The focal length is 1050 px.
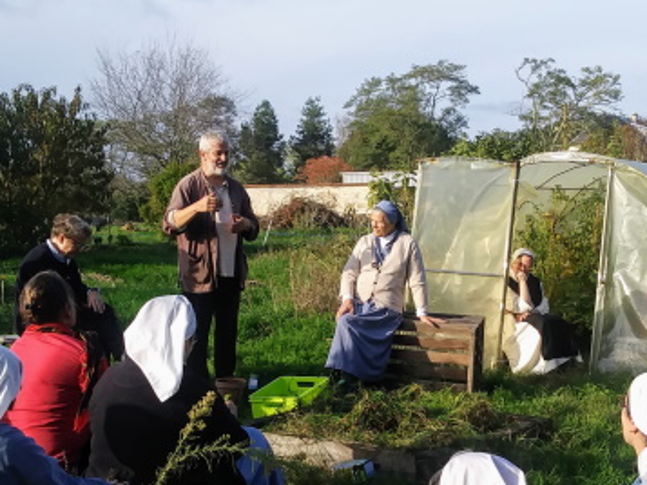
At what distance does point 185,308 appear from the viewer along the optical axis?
179 inches

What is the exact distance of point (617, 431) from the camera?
7.44 metres

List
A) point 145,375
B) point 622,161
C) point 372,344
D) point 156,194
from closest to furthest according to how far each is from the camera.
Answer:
point 145,375
point 372,344
point 622,161
point 156,194

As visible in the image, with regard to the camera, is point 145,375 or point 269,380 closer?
point 145,375

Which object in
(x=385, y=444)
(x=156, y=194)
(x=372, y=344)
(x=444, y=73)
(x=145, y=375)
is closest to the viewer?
(x=145, y=375)

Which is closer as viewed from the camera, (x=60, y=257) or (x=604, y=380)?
(x=60, y=257)

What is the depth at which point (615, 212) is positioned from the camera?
35.3 feet

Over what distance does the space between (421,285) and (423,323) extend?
0.35 metres

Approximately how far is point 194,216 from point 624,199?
193 inches

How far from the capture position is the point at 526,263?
10815mm

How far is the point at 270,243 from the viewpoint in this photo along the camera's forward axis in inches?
877

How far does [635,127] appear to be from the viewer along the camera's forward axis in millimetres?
30954

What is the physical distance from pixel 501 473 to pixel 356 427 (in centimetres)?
422

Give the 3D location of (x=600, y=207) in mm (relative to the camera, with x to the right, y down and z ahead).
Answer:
(3066, -380, 11759)

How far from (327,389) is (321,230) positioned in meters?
15.4

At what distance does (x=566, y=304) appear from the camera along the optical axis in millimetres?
11437

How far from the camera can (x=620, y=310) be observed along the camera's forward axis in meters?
10.5

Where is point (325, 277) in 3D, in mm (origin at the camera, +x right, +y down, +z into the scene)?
(23, 449, 13167)

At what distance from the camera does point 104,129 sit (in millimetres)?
22795

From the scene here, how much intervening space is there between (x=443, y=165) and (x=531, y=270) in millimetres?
1512

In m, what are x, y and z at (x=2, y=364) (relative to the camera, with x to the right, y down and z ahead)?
(-1.08, 0.41, 3.52)

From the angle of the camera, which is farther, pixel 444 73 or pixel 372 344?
pixel 444 73

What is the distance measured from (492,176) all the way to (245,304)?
3.76m
